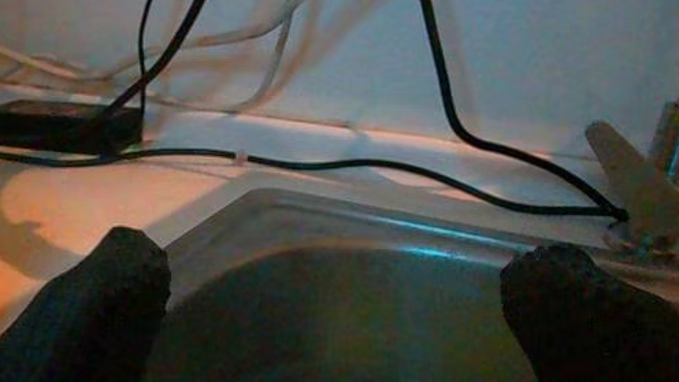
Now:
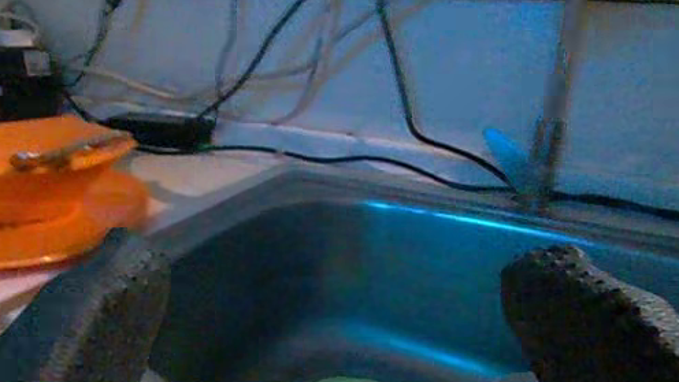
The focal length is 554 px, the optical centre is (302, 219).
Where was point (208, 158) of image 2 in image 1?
[133, 169]
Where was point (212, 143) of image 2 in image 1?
[140, 144]
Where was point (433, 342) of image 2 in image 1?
out of view
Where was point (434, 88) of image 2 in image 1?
[485, 53]
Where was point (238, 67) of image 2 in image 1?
[171, 27]
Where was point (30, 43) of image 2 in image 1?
out of view
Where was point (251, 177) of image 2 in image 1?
[196, 203]
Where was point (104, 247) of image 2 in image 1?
on the gripper
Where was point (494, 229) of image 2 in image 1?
hidden
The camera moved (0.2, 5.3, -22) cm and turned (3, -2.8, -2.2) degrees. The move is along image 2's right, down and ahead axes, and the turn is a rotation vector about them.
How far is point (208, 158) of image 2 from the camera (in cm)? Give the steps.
Same point in image 1: (133, 169)
Lens distortion: small
With the camera's turn undone = (133, 169) rotated by (-3, 2.8, 2.2) degrees = (164, 193)
Shift in x = 164 - 208 = -44 px
Pixels from centre = 164 - 302 = -138 px
Depth = (focal length * move right - pixels from centre * move ahead) / shift = (554 * 0.2 - (-138) * (-22)) / (-44) = (110.8 - 3036) / (-44) = -2925.2 / (-44) = 66.5 cm
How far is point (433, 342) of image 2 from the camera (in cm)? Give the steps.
Same point in image 1: out of view, so can't triangulate
Depth ~ 56.3 cm
